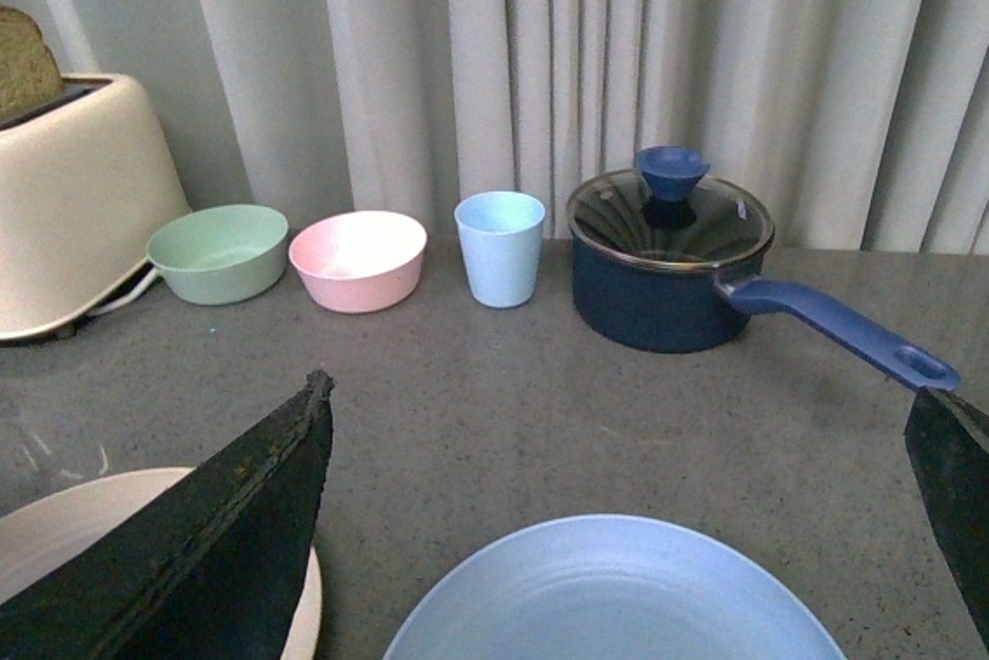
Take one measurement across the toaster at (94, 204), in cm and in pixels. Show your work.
True span ≈ 20.8 cm
Opposite edges: (94, 75), (94, 305)
Span in pixels = 305 − 75 = 230 px
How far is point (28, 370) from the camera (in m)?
0.529
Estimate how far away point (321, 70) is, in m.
0.661
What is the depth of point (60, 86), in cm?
58.9
